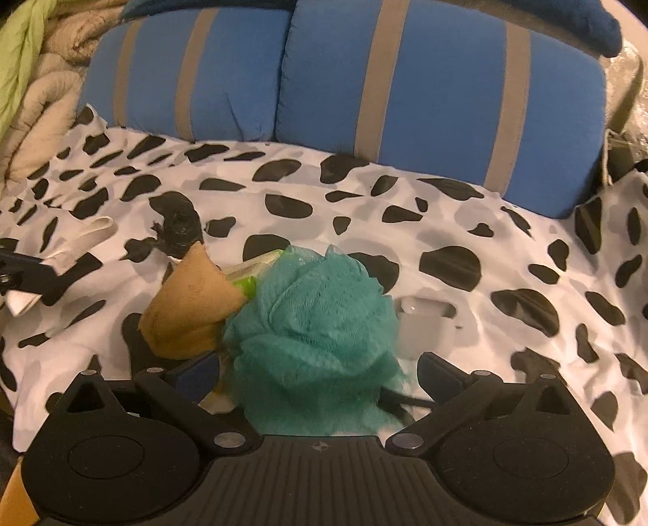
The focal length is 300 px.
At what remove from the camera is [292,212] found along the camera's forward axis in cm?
37.9

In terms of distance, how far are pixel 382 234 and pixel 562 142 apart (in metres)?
0.354

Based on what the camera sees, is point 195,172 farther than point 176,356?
Yes

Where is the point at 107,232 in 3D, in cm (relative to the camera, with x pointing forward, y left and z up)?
(14.7, 12.6, 2.9)

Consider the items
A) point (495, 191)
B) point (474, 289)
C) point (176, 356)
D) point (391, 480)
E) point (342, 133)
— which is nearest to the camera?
point (391, 480)

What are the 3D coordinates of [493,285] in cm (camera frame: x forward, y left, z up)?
(28.8, -18.7, -0.3)

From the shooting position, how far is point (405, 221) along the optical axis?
0.362 metres

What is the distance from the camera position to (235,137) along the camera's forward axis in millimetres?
537

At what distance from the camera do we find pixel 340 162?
48.3cm

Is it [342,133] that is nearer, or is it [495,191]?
[495,191]

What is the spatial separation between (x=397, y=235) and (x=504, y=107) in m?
0.286

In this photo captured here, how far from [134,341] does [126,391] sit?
0.202 m

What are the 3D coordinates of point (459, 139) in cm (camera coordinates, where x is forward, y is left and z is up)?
(40.2, -21.9, 22.2)

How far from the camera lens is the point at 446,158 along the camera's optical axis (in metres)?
0.427

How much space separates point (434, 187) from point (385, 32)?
0.903 ft

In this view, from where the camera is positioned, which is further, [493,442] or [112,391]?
[112,391]

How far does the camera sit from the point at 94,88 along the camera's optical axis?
49.5 centimetres

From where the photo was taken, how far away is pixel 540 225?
390 mm

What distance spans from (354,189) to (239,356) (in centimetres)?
33.5

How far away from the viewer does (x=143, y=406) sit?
76mm

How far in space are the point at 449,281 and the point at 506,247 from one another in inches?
3.91

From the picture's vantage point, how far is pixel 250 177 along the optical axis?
445mm

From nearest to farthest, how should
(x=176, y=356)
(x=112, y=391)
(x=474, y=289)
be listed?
(x=112, y=391) → (x=176, y=356) → (x=474, y=289)
